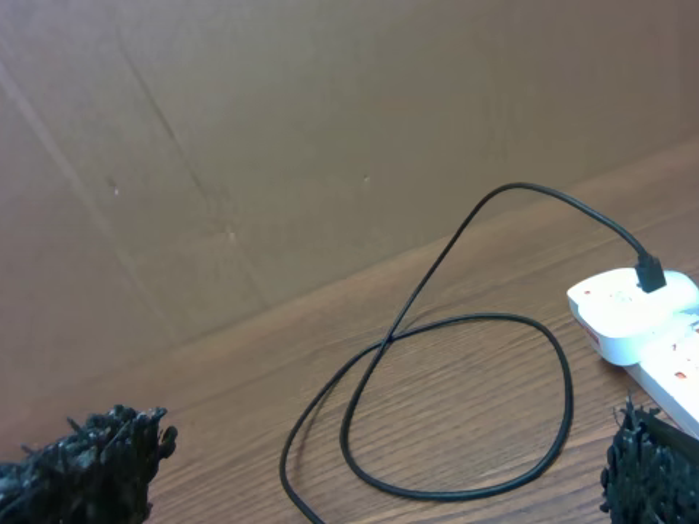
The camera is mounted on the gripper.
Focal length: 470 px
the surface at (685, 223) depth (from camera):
42.0 cm
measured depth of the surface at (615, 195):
52.5 cm
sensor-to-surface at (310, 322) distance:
58.6 cm
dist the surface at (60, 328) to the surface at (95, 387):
9.8 cm
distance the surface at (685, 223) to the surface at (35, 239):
74.7 cm
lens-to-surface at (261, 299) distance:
66.8 cm
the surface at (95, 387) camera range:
70.4 cm
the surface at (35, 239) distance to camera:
63.3 cm
